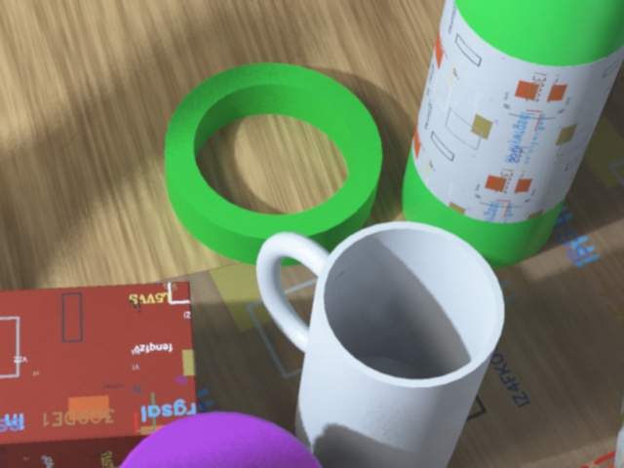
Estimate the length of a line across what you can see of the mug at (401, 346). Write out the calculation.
True size ~ 7.7 cm
Opposite edges: (305, 355), (498, 337)
Apparent size = sqrt((498 - 305)**2 + (355 - 337)**2) = 194 px
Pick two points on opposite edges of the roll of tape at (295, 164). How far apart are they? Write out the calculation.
True size ~ 10.1 cm
Opposite edges: (165, 164), (380, 164)
Apparent size = 380 - 165 = 215 px
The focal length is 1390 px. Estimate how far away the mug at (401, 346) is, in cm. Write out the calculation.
Distance = focal length * true size / apparent size = 1390 * 7.7 / 194 = 55.2 cm
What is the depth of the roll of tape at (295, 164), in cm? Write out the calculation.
Distance = focal length * true size / apparent size = 1390 * 10.1 / 215 = 65.3 cm
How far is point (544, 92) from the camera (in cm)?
54.4
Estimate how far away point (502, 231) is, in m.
0.63
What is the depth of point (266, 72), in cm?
68.0
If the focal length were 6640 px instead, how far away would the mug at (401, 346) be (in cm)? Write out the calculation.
Distance = focal length * true size / apparent size = 6640 * 7.7 / 194 = 263.5 cm
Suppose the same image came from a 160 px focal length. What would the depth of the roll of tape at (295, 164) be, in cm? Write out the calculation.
Distance = focal length * true size / apparent size = 160 * 10.1 / 215 = 7.5 cm
